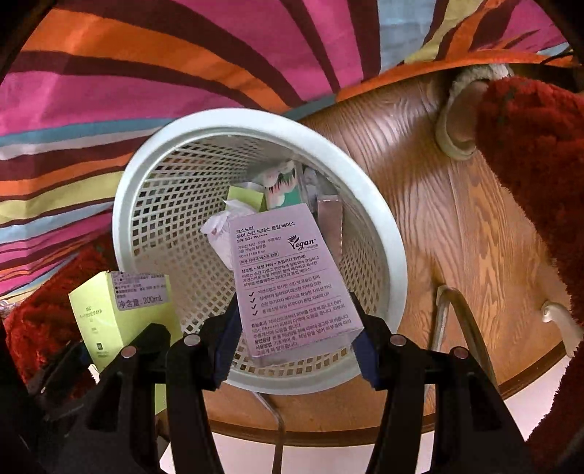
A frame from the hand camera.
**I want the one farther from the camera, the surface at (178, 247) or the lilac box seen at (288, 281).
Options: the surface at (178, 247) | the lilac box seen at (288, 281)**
the surface at (178, 247)

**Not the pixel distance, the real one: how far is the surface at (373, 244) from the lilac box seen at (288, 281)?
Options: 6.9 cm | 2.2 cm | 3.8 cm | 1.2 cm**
6.9 cm

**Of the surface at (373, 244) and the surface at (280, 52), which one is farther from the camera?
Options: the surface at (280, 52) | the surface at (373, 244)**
the surface at (373, 244)

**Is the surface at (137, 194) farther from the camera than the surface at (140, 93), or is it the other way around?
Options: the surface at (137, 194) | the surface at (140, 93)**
the surface at (137, 194)

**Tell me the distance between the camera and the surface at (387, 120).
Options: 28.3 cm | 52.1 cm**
28.3 cm

